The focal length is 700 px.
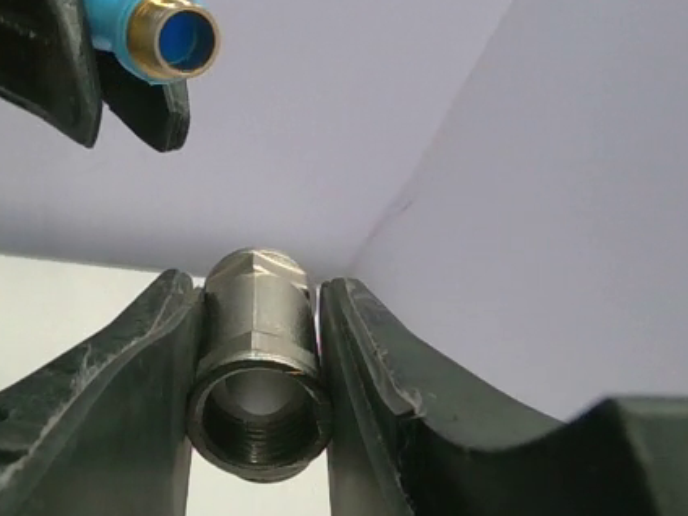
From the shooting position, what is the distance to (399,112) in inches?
37.67

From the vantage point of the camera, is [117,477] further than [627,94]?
No

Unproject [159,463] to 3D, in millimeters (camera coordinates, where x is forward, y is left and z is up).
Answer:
(105, 28, -31)

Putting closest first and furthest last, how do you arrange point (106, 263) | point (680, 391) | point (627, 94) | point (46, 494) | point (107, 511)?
1. point (46, 494)
2. point (107, 511)
3. point (680, 391)
4. point (627, 94)
5. point (106, 263)

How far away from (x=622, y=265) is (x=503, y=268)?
0.507ft

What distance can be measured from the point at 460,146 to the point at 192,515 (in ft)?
1.891

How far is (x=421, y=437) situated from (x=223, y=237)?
36.05 inches

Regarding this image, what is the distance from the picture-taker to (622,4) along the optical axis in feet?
2.574

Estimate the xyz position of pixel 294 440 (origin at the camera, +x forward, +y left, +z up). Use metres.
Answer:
(0.123, 0.009, -0.031)

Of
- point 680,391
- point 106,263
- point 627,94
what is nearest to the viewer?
point 680,391

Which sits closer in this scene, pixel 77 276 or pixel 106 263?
pixel 77 276

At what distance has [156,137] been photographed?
21.8cm

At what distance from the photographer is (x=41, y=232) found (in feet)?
2.744

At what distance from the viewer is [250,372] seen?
0.122 metres

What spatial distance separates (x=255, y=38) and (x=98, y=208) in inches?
11.35

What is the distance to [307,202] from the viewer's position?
0.992 meters

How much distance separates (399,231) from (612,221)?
0.332 metres

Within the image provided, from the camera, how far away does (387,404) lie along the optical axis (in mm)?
84

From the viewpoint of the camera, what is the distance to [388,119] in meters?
0.954

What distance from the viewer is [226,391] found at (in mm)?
123

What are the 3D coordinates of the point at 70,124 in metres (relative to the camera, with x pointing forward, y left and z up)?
(0.201, 0.082, 0.040)

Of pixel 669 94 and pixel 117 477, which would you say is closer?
pixel 117 477

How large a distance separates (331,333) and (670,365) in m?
0.673
